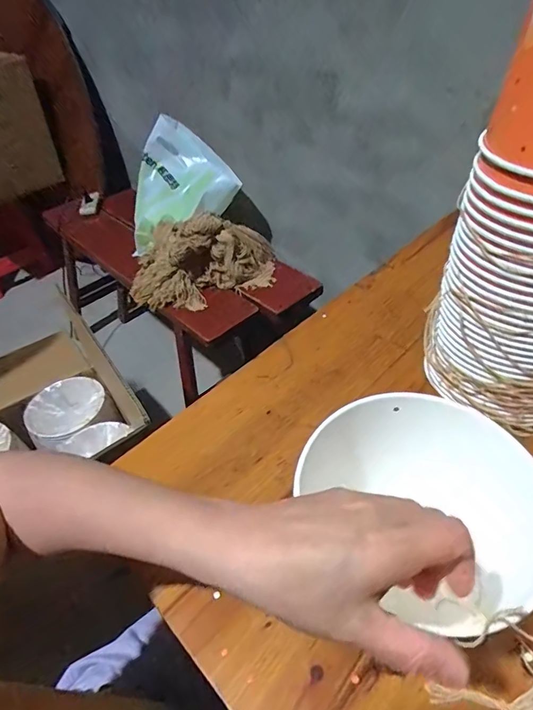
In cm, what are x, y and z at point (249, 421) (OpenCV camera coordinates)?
(-2.0, 8.0, 50.4)

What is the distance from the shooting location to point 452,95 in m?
0.791

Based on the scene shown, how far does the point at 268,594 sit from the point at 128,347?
179.2 cm

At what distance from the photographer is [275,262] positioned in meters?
1.102

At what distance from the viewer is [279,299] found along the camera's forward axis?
3.372 feet

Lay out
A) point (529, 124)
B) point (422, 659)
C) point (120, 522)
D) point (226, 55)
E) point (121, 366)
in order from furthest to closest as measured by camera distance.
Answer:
point (121, 366) → point (226, 55) → point (529, 124) → point (120, 522) → point (422, 659)

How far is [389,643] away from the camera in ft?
0.660

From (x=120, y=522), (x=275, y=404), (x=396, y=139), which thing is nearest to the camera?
(x=120, y=522)

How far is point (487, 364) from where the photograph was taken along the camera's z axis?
422 mm

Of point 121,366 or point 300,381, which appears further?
point 121,366

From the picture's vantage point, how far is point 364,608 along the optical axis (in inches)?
8.04

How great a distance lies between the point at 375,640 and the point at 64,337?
1086 millimetres

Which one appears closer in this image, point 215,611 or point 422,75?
point 215,611

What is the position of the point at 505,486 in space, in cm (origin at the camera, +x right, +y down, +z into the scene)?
(15.8, 8.7, 27.7)

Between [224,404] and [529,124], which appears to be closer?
[529,124]

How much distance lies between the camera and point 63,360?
101.6 centimetres

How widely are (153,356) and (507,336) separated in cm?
171.7

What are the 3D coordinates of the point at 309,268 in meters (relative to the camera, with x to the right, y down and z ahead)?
(0.123, -0.245, 1.185)

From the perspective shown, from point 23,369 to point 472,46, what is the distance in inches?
44.88

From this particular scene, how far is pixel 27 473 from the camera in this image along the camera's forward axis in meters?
0.300

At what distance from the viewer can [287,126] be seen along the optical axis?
1.086 metres

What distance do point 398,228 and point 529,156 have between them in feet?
2.422

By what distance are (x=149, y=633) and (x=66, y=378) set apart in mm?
637
